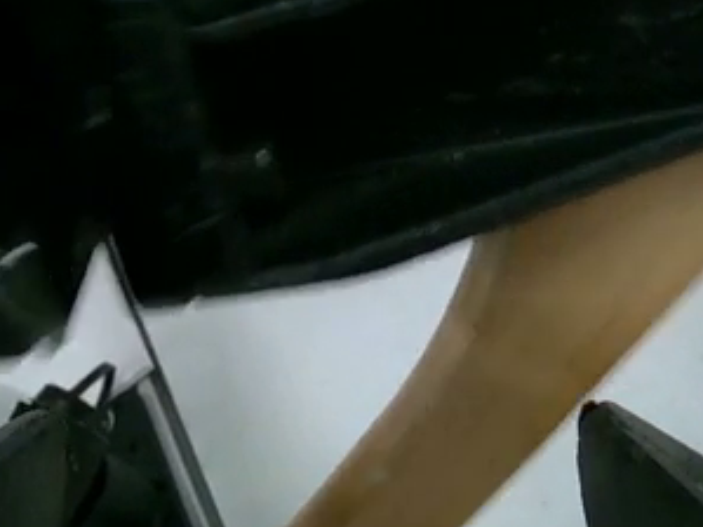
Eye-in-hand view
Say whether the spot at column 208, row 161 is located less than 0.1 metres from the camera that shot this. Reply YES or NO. YES
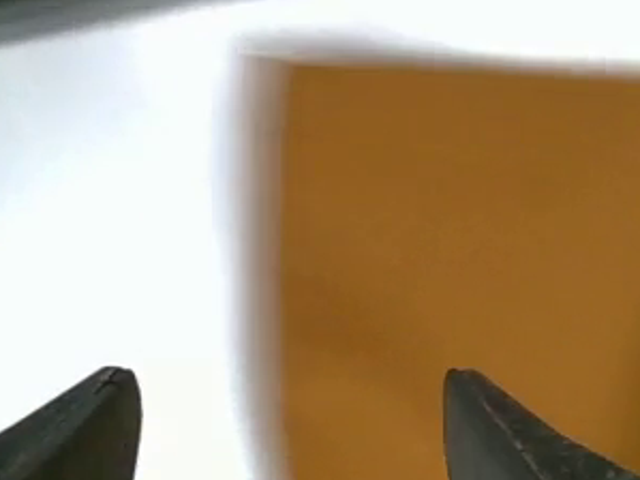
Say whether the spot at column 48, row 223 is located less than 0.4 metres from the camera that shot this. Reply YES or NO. YES
